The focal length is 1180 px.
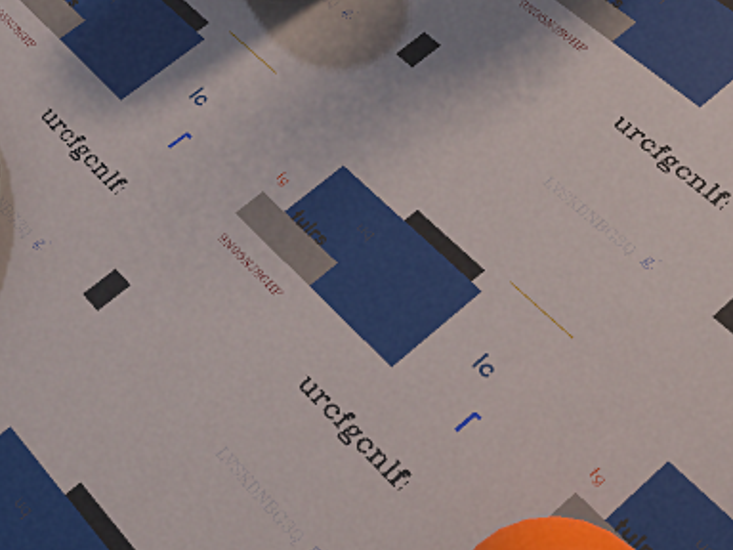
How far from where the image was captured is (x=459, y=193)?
1.821 ft

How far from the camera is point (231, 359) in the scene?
0.516m

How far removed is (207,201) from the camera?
554 millimetres

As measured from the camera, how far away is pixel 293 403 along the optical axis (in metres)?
0.507
